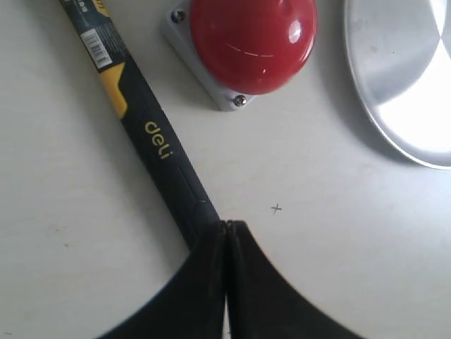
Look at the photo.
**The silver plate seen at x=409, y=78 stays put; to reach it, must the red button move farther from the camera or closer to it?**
farther

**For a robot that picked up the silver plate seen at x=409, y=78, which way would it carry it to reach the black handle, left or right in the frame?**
left

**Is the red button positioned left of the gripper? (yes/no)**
no

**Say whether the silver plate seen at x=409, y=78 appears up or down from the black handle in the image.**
up

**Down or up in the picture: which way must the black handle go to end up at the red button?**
up

